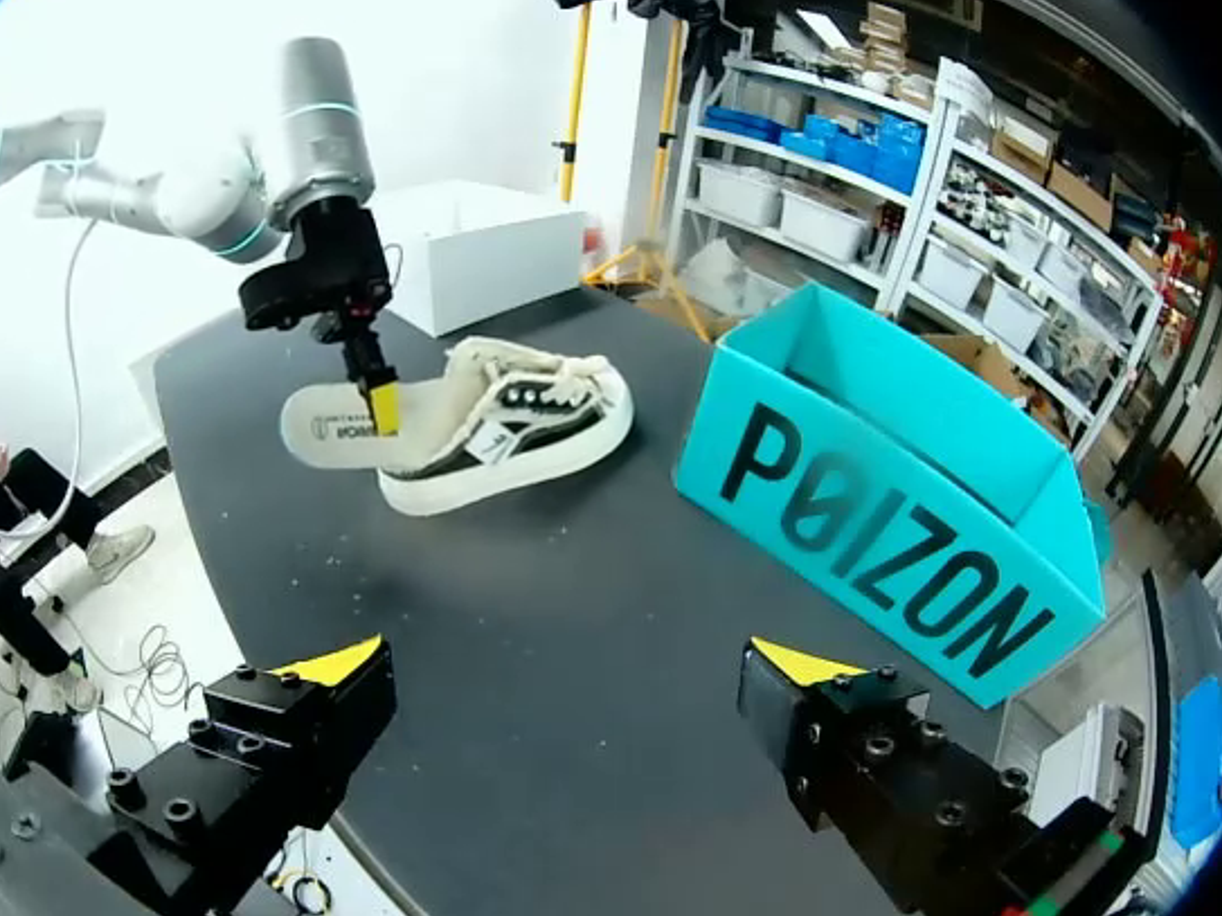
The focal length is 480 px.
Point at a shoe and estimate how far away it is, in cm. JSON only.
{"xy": [547, 415], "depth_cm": 40.8}
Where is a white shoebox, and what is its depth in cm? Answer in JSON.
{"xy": [491, 250], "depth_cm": 59.0}
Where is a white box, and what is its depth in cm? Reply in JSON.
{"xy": [741, 194], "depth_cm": 183.5}
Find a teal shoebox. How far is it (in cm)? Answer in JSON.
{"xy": [867, 460], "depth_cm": 28.7}
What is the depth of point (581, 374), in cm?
43.6
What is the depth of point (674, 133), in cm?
168.6
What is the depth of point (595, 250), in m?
2.331
